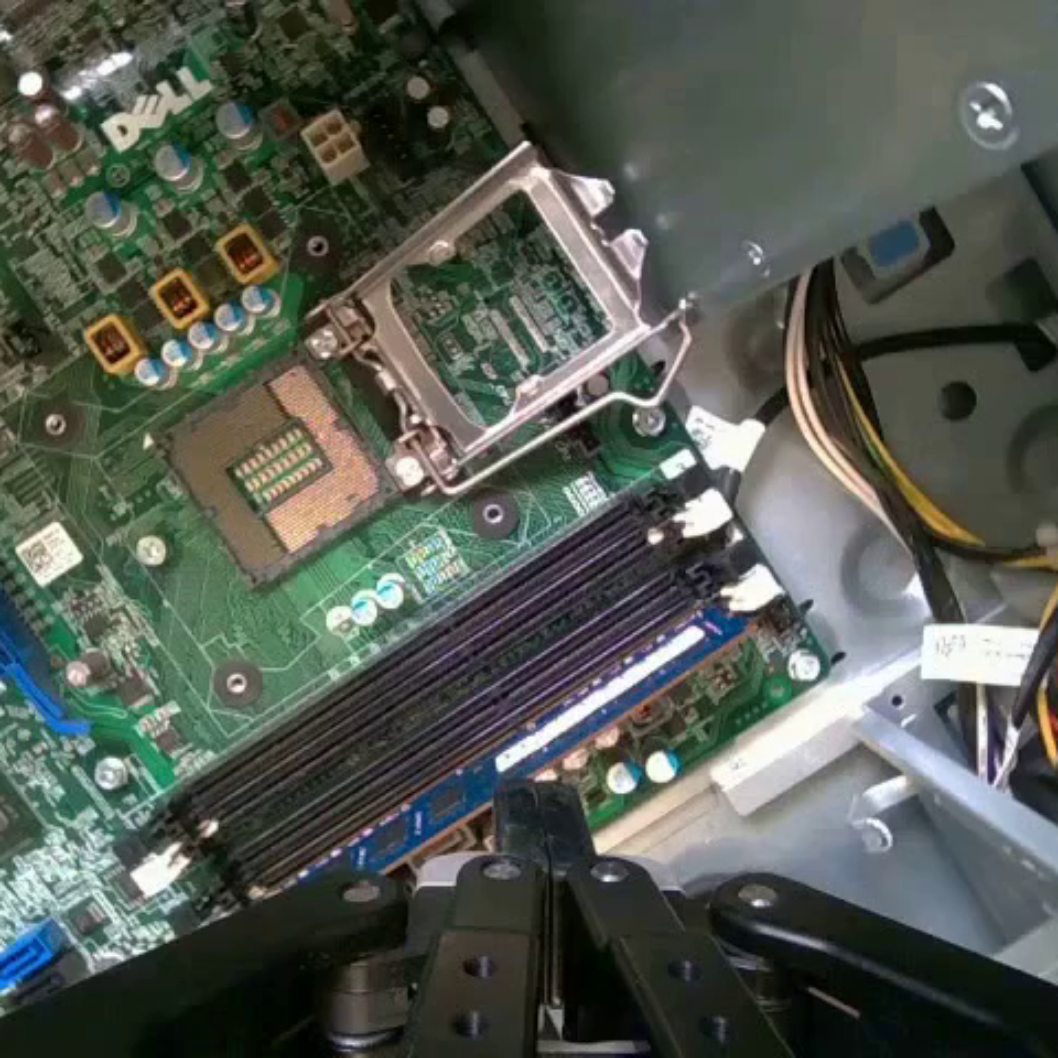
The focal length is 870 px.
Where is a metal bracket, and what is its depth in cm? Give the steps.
Position in the image: (358, 325)
Endpoints: (401, 425), (640, 234)
Apparent span = sqrt((640 - 401)^2 + (425 - 234)^2) = 306 px
True span ≈ 6.6 cm
Depth = focal length * true span / apparent span = 870 * 6.6 / 306 = 18.8 cm
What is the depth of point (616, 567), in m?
0.206
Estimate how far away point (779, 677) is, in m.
0.216
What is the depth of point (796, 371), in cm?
20.1
